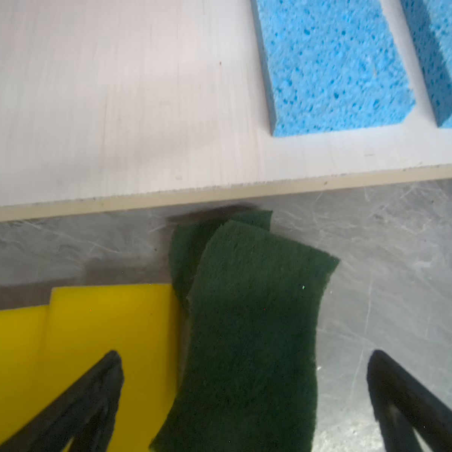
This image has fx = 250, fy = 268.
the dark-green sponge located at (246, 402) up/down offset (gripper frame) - down: 3.5 centimeters
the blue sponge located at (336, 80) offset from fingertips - right: 5.0 centimeters, then up: 9.0 centimeters, then forward: 9.1 centimeters
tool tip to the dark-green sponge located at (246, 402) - 3.6 centimeters
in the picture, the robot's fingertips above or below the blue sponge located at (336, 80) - below
